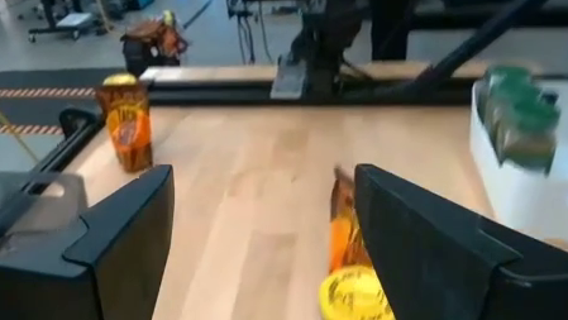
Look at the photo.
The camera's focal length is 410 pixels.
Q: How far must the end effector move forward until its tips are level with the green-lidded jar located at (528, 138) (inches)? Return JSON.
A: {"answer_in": 10.0}
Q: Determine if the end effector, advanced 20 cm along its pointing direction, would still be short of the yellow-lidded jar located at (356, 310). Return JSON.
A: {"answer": false}
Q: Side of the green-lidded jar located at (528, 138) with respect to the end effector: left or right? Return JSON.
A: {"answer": "right"}
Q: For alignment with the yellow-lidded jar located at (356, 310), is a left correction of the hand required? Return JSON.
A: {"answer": false}
